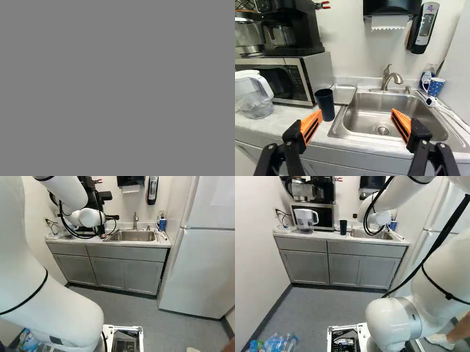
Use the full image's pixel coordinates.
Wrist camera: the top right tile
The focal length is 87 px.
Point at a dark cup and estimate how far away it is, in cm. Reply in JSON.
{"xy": [325, 106], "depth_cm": 43.8}
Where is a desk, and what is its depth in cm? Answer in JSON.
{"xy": [279, 123], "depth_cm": 47.7}
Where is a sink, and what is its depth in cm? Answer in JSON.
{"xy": [361, 110], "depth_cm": 81.3}
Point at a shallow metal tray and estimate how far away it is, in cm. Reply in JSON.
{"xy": [344, 94], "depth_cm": 72.6}
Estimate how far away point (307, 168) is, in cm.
48.2
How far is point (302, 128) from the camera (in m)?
0.123
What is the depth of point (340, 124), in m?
0.472
